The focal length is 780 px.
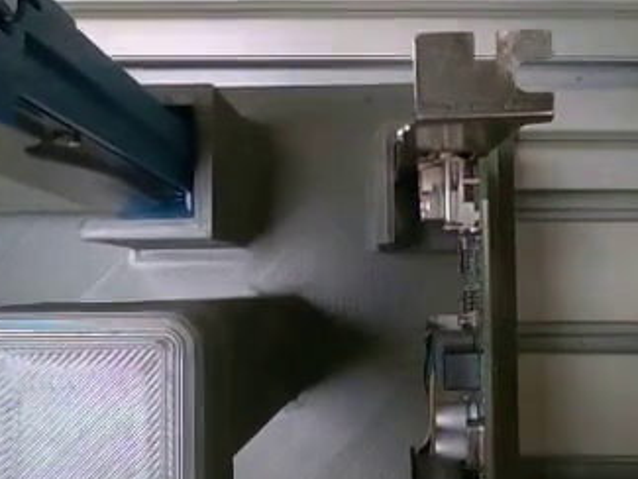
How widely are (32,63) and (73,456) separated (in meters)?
0.060

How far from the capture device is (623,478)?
8.66 inches

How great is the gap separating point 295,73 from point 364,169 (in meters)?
0.038

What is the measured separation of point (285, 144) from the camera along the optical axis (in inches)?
9.19

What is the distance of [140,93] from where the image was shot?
0.541 feet

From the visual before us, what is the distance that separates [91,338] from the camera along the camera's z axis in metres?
0.088

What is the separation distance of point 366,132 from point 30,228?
0.104m

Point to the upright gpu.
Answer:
[489, 289]

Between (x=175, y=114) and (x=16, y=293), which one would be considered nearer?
(x=175, y=114)

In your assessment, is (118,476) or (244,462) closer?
(118,476)

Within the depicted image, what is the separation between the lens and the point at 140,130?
0.165 meters

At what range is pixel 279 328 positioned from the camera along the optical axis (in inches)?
8.36

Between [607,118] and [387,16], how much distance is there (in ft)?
0.243

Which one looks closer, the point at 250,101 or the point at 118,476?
the point at 118,476

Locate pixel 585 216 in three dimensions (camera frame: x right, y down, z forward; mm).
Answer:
(81, -7, 227)

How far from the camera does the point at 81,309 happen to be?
9.0cm

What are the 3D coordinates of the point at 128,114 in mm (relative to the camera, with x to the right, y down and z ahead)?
(-37, -25, 159)

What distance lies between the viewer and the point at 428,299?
0.736 feet
